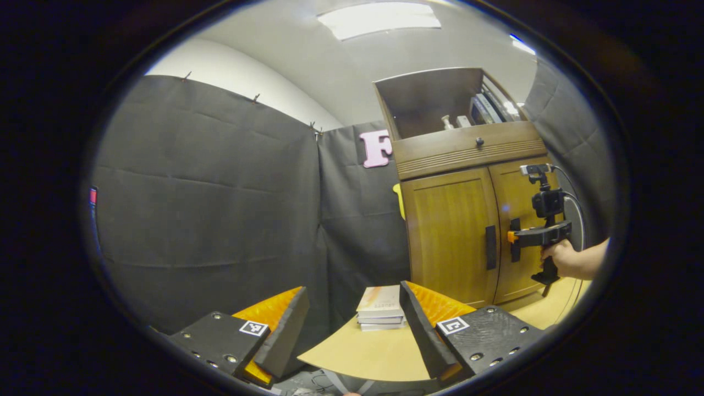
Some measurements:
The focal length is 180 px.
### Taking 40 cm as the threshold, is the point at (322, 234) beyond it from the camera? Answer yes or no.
yes

